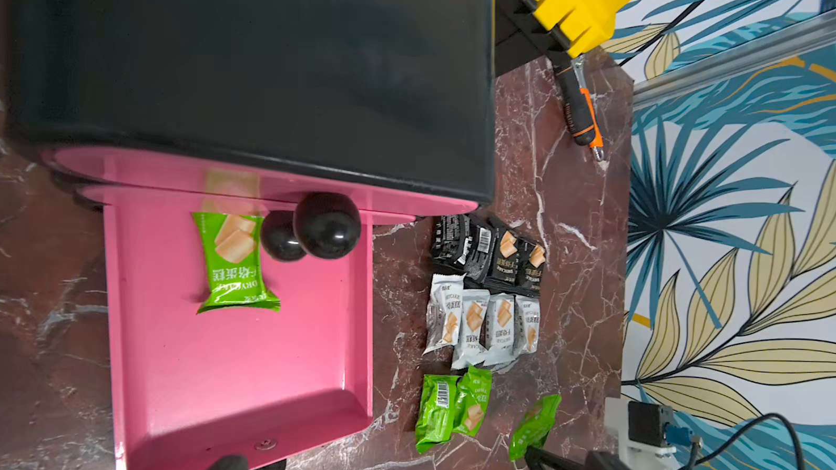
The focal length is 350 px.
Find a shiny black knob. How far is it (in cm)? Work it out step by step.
Position in the image: (326, 215)
Endpoints: (293, 226), (360, 226)
Apparent span = 360 - 293 = 67 px
Physical span ≈ 3.0 cm
Distance from the camera = focal length · physical span / apparent span = 350 · 3.0 / 67 = 15.7 cm
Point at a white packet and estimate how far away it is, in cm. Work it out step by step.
Position in the image: (445, 287)
Endpoints: (441, 347), (446, 275)
Apparent span = √((446 - 441)² + (347 - 275)²) = 72 px
Physical span ≈ 7.4 cm
Distance from the camera = focal length · physical span / apparent span = 350 · 7.4 / 72 = 36.0 cm
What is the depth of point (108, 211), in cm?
20.0
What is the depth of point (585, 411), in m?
0.619
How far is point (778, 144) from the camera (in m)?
0.594
